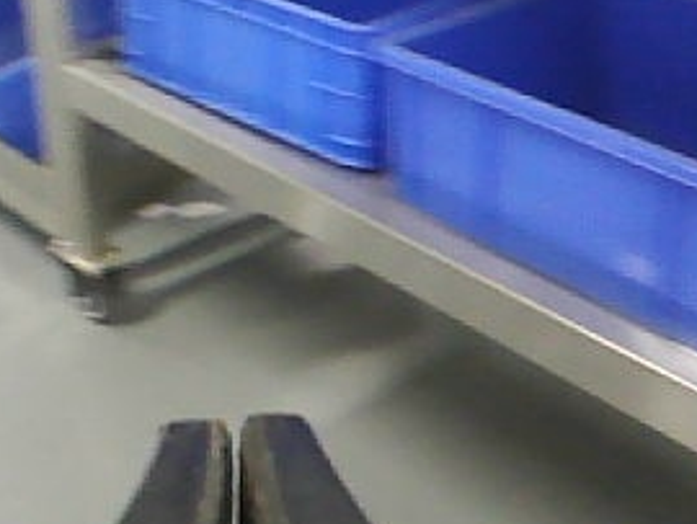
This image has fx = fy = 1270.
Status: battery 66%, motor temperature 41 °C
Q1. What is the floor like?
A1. Smooth and grey

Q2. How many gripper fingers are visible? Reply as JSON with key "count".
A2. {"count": 2}

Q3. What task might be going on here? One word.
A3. Picking

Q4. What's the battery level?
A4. 66%

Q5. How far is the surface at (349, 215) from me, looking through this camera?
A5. ~1.13 meters

